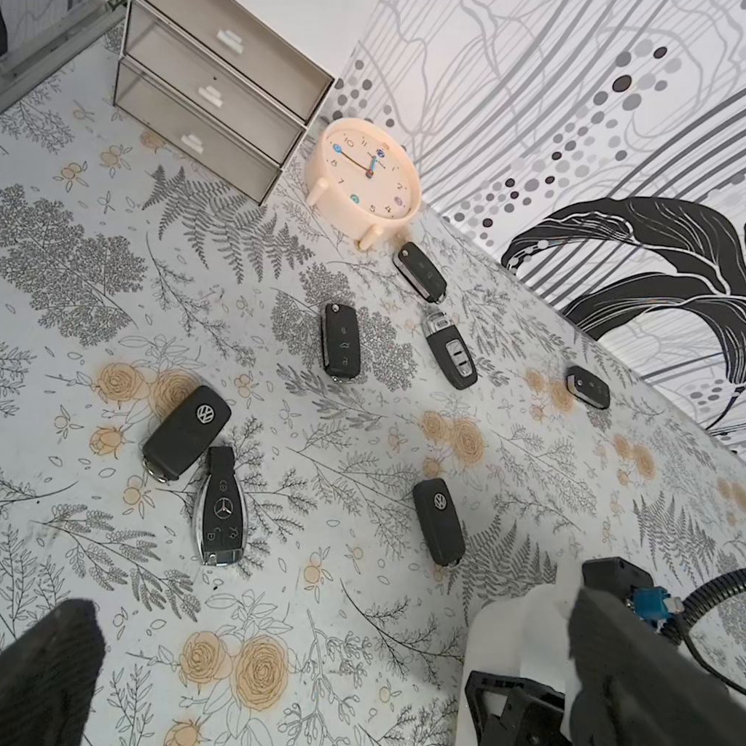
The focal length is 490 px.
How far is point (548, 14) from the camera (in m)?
0.457
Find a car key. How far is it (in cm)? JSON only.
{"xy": [442, 336], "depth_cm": 50.3}
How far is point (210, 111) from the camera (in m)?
0.408
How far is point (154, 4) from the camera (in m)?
0.359
